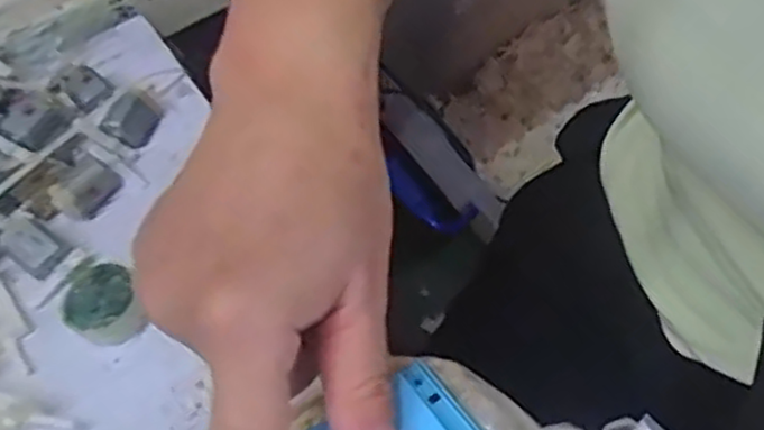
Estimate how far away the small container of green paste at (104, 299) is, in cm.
34.3
